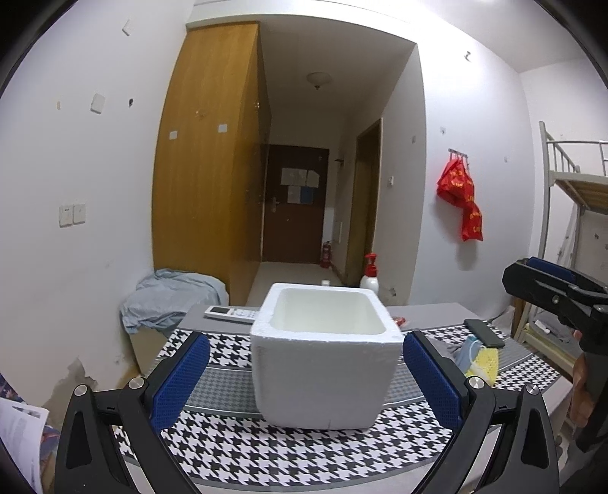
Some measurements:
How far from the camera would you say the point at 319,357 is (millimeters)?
Around 241 millimeters.
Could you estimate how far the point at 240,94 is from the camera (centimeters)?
121.4 centimeters from the camera.
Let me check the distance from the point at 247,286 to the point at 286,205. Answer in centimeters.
It comes to 198.0 centimeters.
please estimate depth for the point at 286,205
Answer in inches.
Estimated at 154.6 inches.
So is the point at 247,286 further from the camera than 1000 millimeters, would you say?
Yes.
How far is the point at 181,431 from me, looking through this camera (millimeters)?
Around 233 millimeters.
